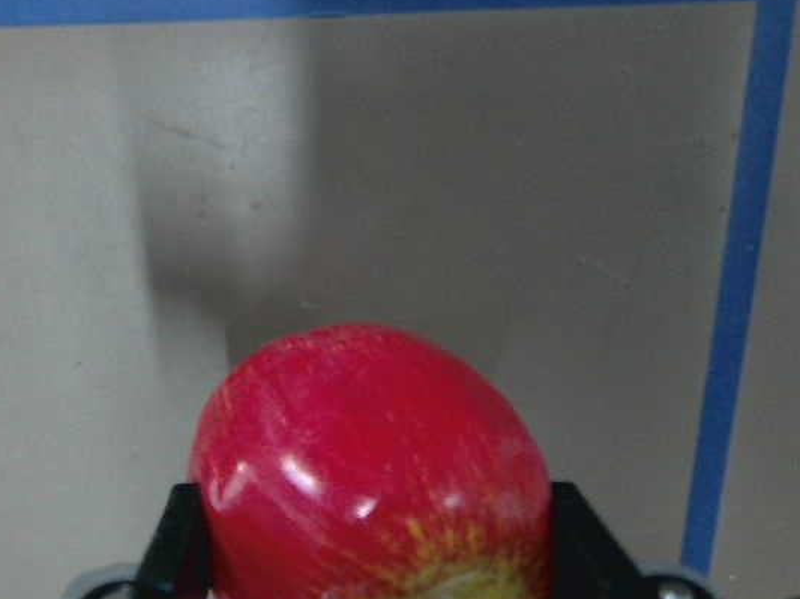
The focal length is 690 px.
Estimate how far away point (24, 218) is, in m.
0.186
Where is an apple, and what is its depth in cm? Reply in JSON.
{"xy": [372, 482], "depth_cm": 12.6}
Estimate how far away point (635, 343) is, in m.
0.197
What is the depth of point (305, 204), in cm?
18.5
